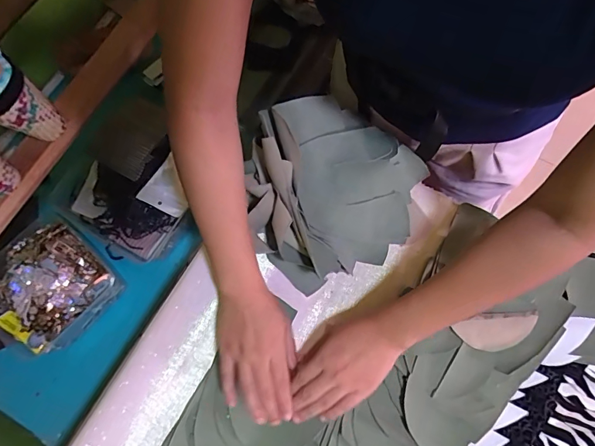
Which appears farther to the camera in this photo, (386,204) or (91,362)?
(91,362)

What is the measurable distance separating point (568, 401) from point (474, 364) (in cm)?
11.6

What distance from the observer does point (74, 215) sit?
658 millimetres

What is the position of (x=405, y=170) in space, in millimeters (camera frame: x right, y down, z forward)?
(144, -70, 532)

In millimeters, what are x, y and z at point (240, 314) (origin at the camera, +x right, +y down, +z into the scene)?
(-59, 97, 442)

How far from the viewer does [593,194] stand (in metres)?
0.27

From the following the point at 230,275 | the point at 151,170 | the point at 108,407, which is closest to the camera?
the point at 230,275

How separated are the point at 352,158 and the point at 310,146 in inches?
2.23

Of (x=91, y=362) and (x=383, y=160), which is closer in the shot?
(x=383, y=160)

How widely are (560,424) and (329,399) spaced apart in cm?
26.6

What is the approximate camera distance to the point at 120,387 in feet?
1.59

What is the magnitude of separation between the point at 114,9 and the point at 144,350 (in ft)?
2.29

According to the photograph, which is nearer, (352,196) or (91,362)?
(352,196)

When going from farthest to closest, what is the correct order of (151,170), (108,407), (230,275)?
(151,170), (108,407), (230,275)

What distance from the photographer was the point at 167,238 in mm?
630

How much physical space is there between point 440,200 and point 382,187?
0.274ft

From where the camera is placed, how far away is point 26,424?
24.52 inches

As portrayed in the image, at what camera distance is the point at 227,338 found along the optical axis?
447 millimetres

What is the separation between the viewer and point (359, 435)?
1.481ft

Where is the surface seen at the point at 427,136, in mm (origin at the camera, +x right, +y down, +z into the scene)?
(152, -100, 465)

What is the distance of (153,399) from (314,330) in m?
0.20

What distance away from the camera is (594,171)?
0.27m

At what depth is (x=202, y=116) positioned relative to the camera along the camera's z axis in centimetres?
37.1
